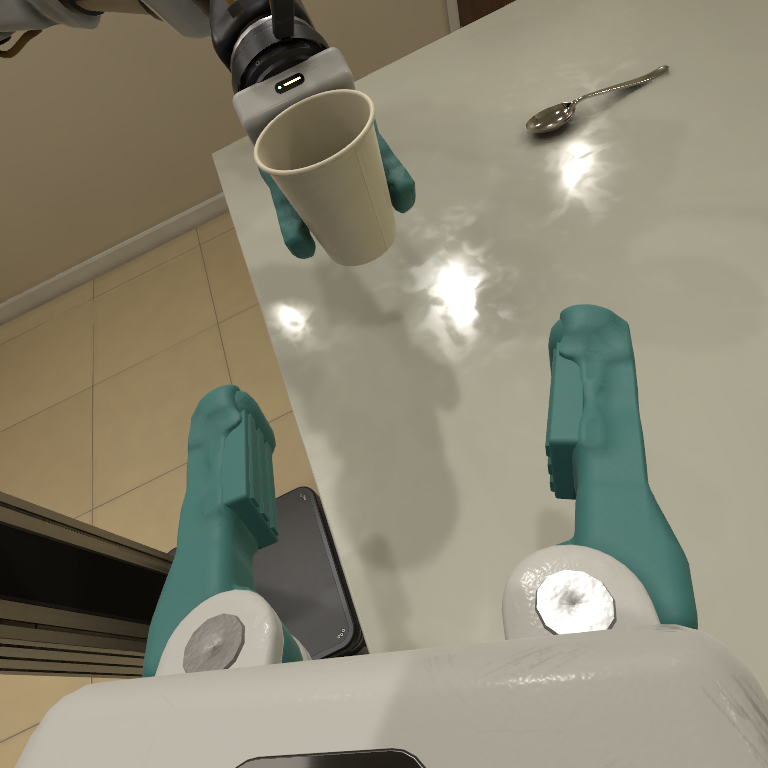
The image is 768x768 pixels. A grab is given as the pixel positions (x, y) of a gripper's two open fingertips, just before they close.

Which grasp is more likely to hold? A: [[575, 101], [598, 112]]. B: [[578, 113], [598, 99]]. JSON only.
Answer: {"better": "A", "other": "too_narrow"}

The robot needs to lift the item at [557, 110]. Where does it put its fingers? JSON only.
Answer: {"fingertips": [[561, 97], [598, 119]]}

